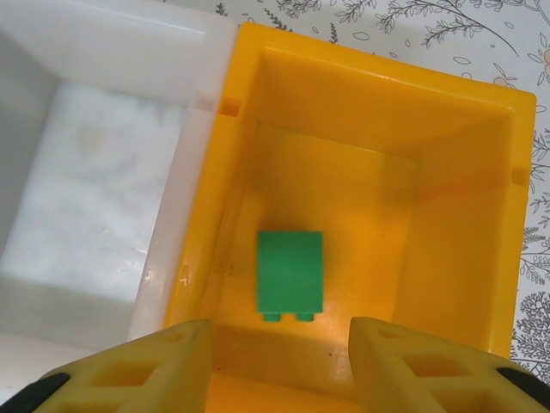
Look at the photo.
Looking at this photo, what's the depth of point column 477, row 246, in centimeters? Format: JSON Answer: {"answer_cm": 13}
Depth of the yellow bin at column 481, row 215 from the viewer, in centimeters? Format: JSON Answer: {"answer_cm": 14}
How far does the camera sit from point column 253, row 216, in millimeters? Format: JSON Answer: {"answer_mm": 192}
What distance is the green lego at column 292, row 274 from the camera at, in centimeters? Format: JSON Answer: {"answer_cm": 15}
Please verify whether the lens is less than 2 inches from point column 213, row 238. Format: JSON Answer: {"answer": false}
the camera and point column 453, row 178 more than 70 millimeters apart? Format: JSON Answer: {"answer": true}
